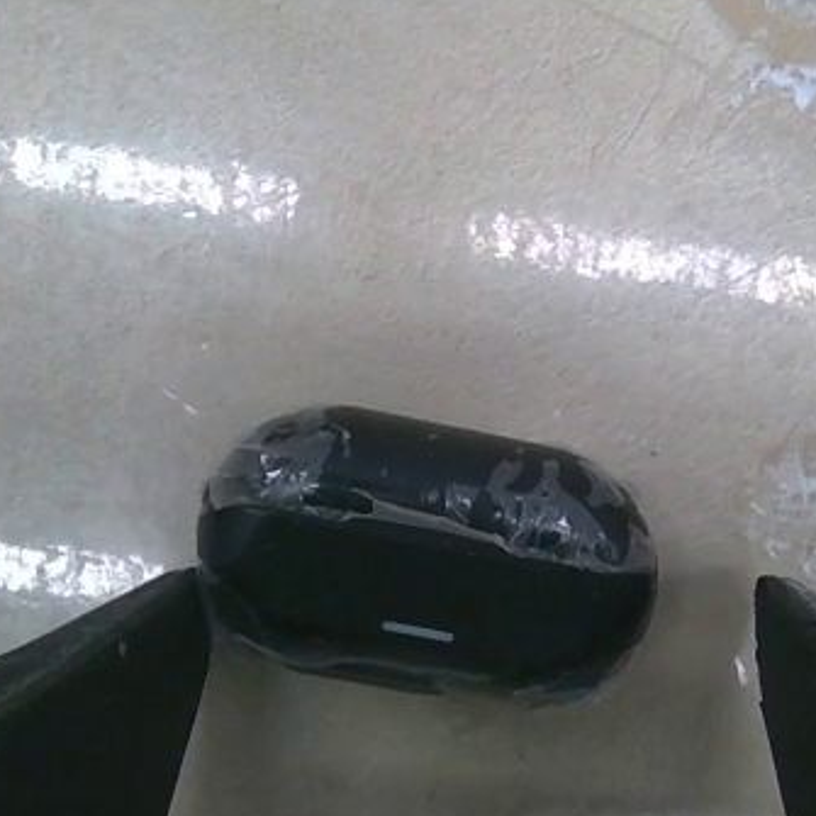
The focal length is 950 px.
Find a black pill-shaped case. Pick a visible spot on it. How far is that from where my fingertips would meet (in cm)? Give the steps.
Where the fingertips would meet: pixel (476, 603), depth ≈ 14.8 cm
Black pill-shaped case: pixel (386, 549), depth ≈ 12.8 cm
Ahead = object depth − fingertip depth = 12.8 − 14.8 = -2.0 cm
Right of the fingertips ≈ -1.1 cm
Down from the fingertips ≈ -1.1 cm
Total distance = √(ahead² + right² + down²) = √((-2.0)² + (-1.1)² + (-1.1)²) = 2.5 cm
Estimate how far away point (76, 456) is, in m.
0.148
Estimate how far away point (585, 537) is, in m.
0.132
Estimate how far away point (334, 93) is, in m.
0.145
